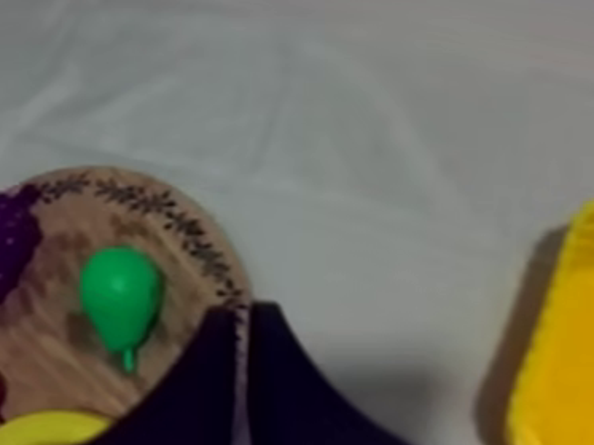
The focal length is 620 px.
how wide the pear is? No need to be exact. Answer: 60 mm
What distance separates the pear from the camera? No need to be exact. Answer: 426 mm
